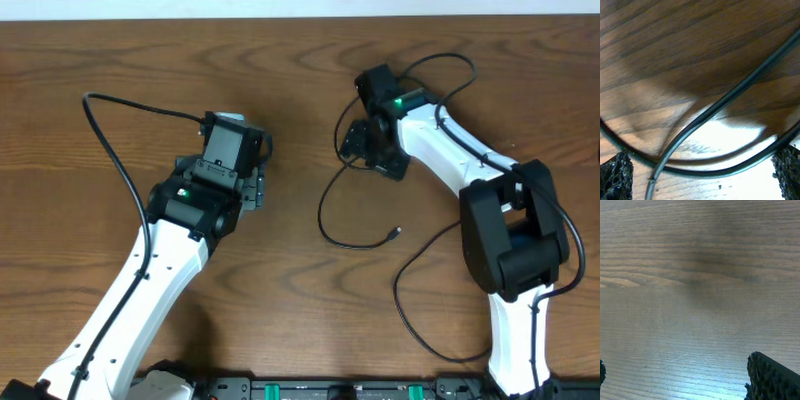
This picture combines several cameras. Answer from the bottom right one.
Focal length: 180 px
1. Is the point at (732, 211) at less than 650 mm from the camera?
Yes
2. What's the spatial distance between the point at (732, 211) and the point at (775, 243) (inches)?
3.2 in
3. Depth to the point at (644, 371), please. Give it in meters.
0.262 m
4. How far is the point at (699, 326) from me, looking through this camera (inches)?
10.5 in
